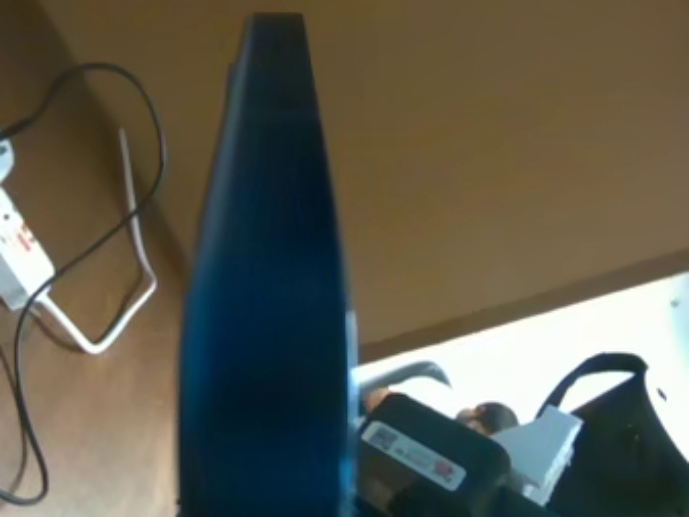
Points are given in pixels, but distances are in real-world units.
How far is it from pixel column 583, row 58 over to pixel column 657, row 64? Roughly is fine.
0.09 m

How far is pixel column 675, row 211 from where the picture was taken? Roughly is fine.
0.93 m

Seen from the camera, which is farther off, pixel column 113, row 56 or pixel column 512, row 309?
pixel column 512, row 309

